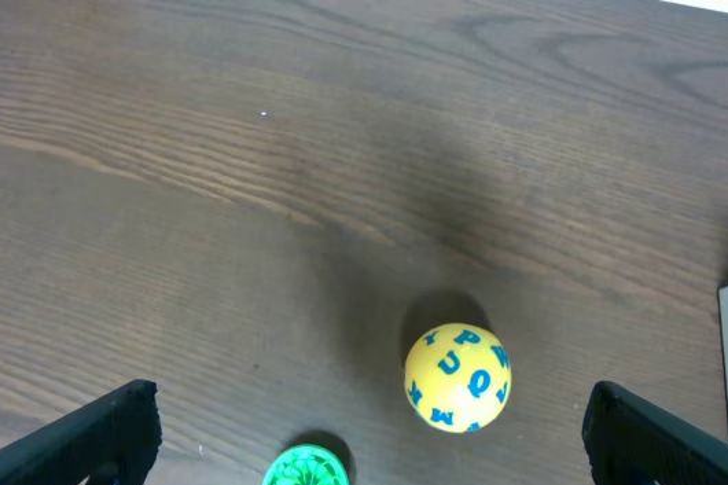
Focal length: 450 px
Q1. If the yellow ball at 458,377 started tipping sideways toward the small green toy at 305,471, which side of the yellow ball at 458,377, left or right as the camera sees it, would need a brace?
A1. Left.

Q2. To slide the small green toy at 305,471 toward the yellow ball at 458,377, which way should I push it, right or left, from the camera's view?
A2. Right.

